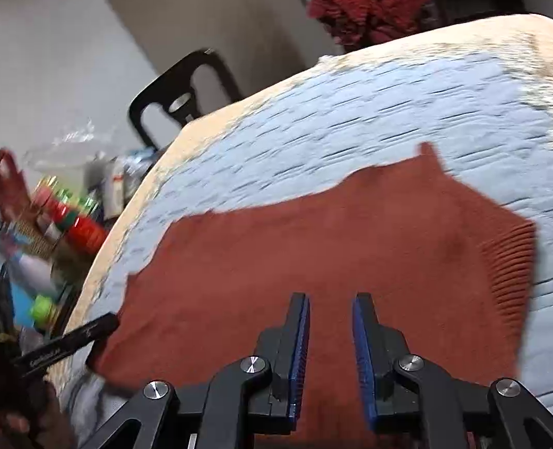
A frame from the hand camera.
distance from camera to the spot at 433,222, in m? 0.167 m from the camera.
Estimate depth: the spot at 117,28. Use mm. Somewhere near 1083 mm.
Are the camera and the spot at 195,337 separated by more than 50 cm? No
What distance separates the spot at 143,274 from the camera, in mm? I'd say 334 mm.
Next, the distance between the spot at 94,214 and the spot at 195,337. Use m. Looks like 0.670 m.
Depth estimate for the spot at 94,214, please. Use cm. 72.8 cm or so.
